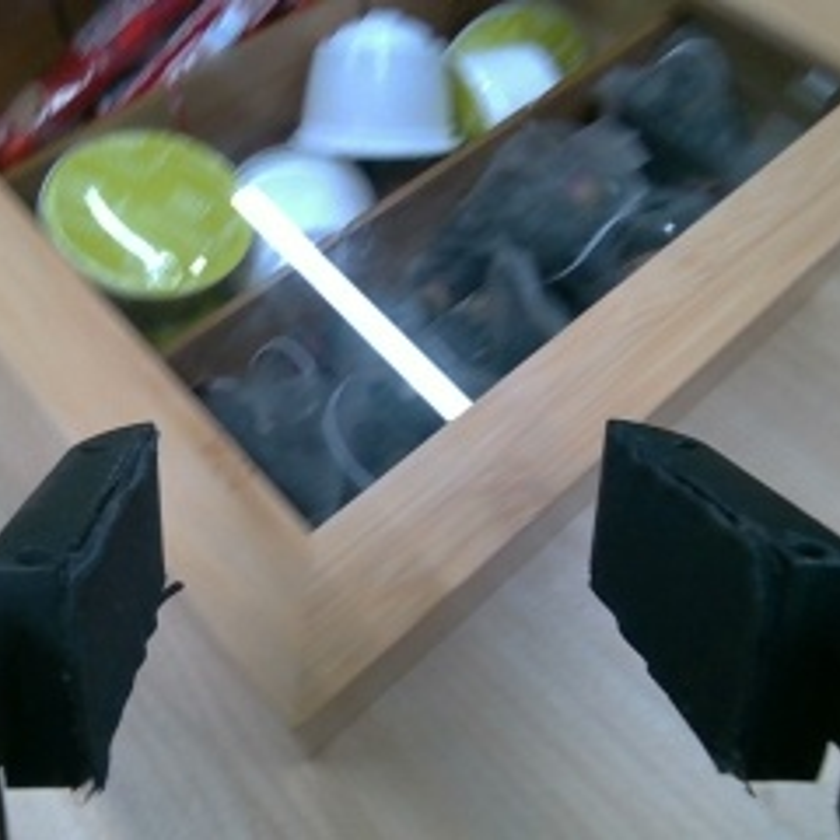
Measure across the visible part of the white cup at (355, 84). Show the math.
Real span ~ 4.0 cm
Opposite edges: (306, 84), (446, 84)
Apparent span = 446 - 306 = 140 px
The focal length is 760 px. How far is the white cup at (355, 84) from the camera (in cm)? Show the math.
Distance = focal length * real span / apparent span = 760 * 4.0 / 140 = 21.7 cm
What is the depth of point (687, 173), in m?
0.203
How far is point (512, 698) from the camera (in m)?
0.204
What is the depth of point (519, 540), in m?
0.158
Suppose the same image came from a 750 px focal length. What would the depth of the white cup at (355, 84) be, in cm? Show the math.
Distance = focal length * real span / apparent span = 750 * 4.0 / 140 = 21.4 cm
